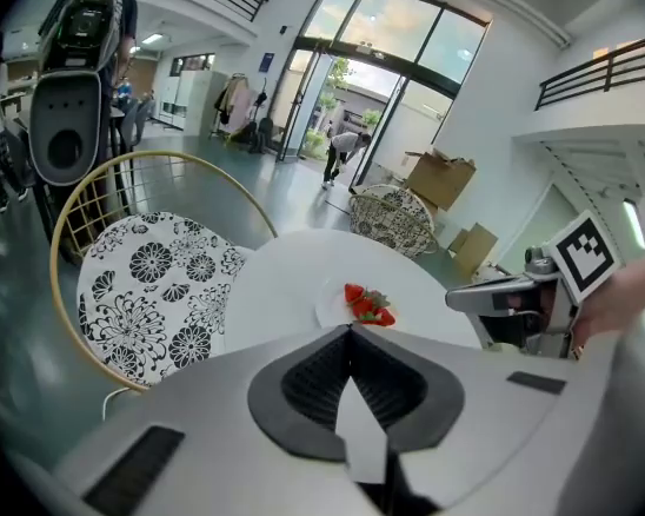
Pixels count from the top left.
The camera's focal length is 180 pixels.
the spot at pixel column 426, row 193 / the plate at column 336, row 305 distance: 2.6 m
estimated 3D distance, the spot at pixel column 352, row 98 to the spot at pixel column 469, row 342: 4.0 m
the plate at column 336, row 305 camera depth: 0.3 m
closest to lens, the spot at pixel column 460, row 110 or the spot at pixel column 469, row 342: the spot at pixel column 469, row 342
further back: the spot at pixel column 426, row 193 or the spot at pixel column 352, row 98: the spot at pixel column 352, row 98
real distance the spot at pixel column 424, row 98 to the spot at pixel column 445, row 124: 0.7 m
less depth (the spot at pixel column 205, row 192 vs the spot at pixel column 424, row 98): the spot at pixel column 205, row 192
